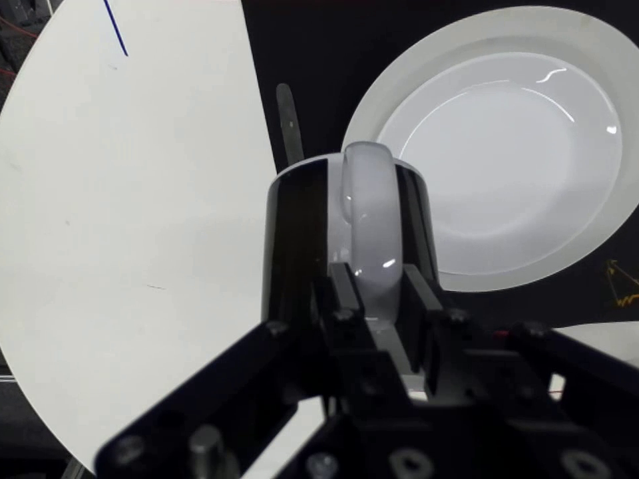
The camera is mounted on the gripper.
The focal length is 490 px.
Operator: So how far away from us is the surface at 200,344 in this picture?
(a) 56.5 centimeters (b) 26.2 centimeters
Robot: a
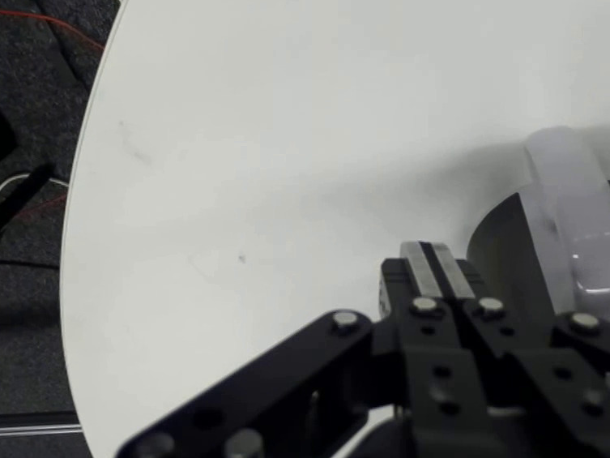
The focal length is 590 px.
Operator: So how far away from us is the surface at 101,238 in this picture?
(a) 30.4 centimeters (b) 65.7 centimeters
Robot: a
